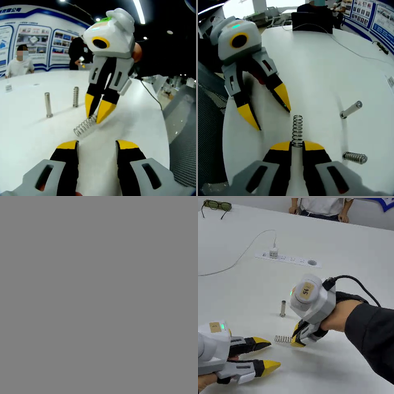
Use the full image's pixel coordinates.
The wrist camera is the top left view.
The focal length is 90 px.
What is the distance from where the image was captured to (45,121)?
16.1 centimetres

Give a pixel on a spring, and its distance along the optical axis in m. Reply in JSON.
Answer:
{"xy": [75, 97], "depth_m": 0.230}

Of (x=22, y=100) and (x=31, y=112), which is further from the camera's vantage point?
(x=22, y=100)

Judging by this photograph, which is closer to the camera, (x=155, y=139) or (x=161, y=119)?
(x=155, y=139)

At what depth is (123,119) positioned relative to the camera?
0.725 feet

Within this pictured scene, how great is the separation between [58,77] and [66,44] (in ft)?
6.751

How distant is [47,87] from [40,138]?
1.006 feet

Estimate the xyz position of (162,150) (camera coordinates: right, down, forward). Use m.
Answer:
(0.136, 0.108, 0.118)

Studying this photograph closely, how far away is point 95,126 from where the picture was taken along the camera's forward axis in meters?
0.179

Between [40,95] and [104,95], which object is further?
[40,95]

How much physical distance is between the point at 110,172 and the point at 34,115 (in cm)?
20.0

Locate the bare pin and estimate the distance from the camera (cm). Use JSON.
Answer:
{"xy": [47, 104], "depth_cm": 16.4}

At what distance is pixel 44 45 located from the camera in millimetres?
1509

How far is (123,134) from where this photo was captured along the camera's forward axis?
16.6 cm

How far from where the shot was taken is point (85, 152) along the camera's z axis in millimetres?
114

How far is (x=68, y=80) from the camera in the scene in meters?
0.556

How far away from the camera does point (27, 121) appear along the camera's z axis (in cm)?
14.1

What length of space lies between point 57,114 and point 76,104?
0.216 ft

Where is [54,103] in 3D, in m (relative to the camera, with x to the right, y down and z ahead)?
(-0.130, 0.017, 0.239)
